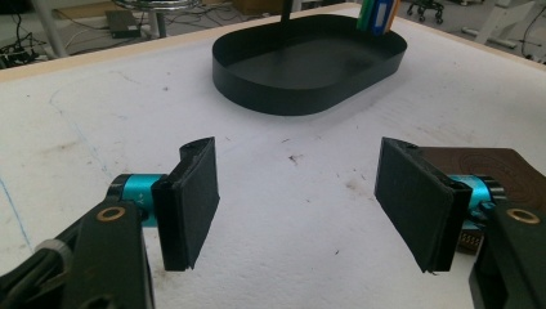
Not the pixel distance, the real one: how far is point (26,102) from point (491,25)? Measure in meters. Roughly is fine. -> 2.95 metres
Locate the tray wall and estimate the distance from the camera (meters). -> (303,97), 0.27 metres
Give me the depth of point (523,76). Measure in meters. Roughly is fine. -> 0.43 metres
